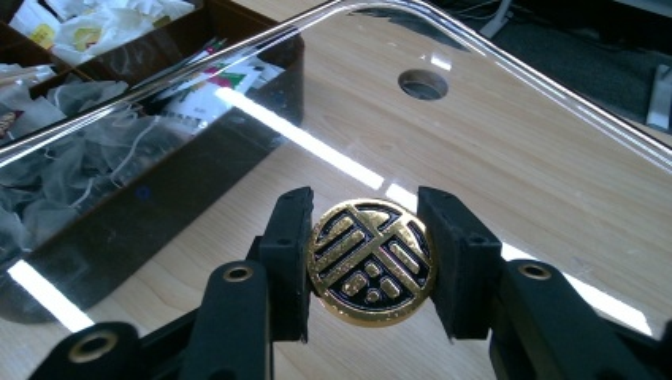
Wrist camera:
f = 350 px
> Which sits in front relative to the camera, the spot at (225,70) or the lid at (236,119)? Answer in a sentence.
Of the spot at (225,70) and the lid at (236,119), the shallower in depth is the lid at (236,119).
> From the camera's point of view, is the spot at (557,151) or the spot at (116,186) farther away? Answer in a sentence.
Of the spot at (116,186) and the spot at (557,151), the camera is farther from the spot at (557,151).
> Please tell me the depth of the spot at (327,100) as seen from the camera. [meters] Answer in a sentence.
By my estimate, the spot at (327,100) is 0.317 m from the camera.
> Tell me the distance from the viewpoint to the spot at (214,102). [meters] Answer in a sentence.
Seen from the camera, the spot at (214,102) lies at a depth of 0.235 m.
